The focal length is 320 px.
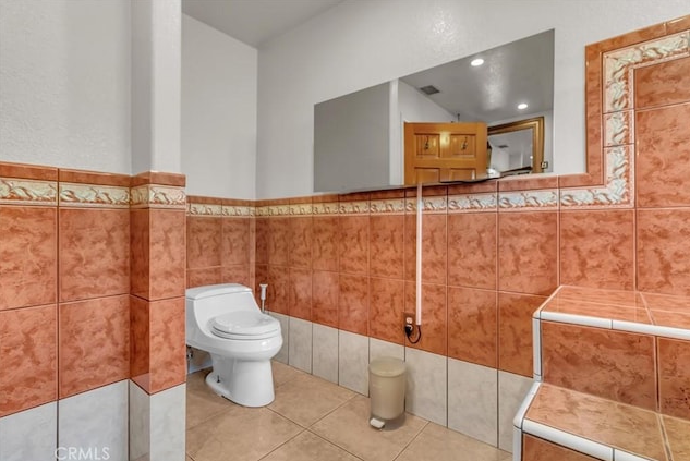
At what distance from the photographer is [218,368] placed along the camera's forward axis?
7.03 feet

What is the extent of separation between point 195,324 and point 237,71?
1.95 m

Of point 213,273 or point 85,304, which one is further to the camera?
point 213,273

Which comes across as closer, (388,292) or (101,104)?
(101,104)

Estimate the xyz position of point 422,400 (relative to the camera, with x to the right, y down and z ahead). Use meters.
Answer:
(0.43, 0.93, 1.78)

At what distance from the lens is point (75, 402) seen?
1.30 meters

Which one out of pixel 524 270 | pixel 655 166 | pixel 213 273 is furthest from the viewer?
pixel 213 273

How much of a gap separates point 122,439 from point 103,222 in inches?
37.0

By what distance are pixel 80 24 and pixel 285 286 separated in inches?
72.0

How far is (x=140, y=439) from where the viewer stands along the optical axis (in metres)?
1.36

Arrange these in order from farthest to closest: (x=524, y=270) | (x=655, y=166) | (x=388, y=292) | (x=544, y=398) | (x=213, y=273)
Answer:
(x=213, y=273) → (x=388, y=292) → (x=524, y=270) → (x=655, y=166) → (x=544, y=398)

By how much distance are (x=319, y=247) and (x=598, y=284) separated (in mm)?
1540

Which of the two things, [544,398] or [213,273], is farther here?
[213,273]

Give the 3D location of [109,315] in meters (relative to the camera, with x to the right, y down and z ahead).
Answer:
(-1.00, 0.36, 1.38)

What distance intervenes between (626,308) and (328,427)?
144 cm

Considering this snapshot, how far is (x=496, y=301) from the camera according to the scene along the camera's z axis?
154 cm

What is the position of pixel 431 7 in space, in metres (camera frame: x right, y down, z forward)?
(0.46, -1.20, 1.74)

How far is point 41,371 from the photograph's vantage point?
4.03 ft

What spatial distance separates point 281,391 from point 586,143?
6.94 ft

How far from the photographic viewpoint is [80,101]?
51.8 inches

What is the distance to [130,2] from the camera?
1.43 meters

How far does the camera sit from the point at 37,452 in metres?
1.21

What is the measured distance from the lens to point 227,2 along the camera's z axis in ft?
7.11
